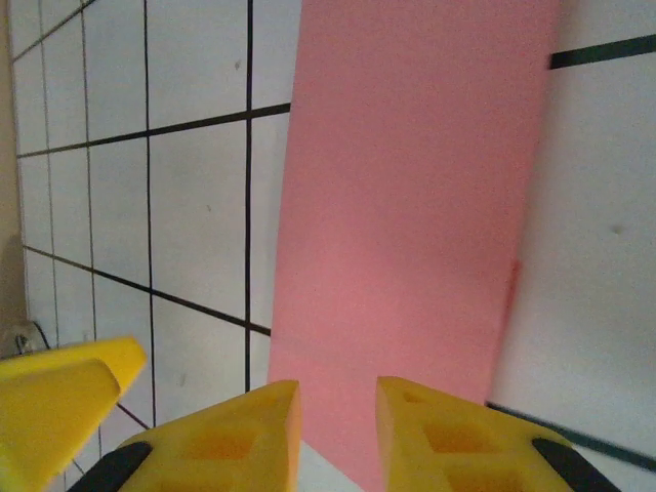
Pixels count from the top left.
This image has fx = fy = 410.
From the viewpoint, the spot at (326, 369) is farther than the spot at (584, 453) by approximately 59 millimeters.
From the viewpoint, the spot at (293, 305) is farther than the spot at (275, 409) by approximately 101 millimeters.
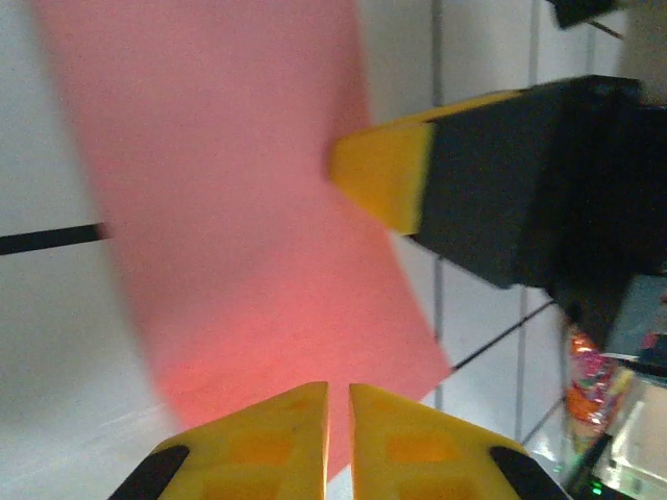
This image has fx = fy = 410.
From the viewpoint, the spot at (335, 292) is farther than the spot at (237, 111) by approximately 35 millimeters.
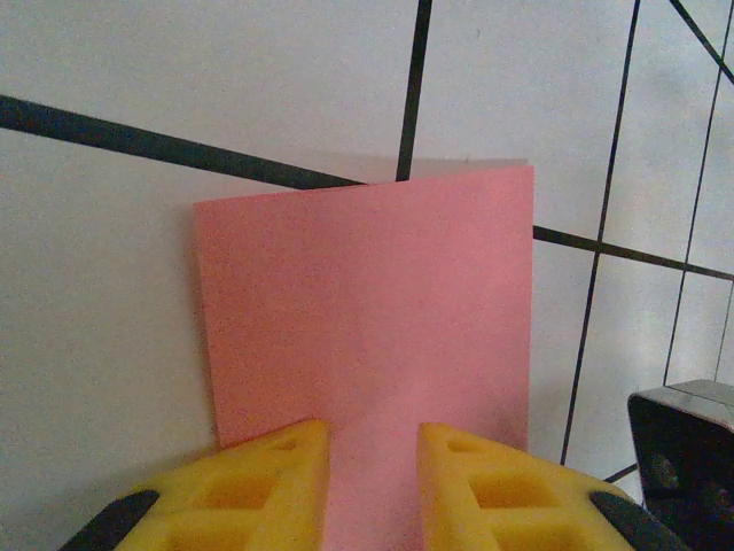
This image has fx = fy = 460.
From the viewpoint, the spot at (404, 410) is farther than the spot at (298, 393) by approximately 20 millimeters.
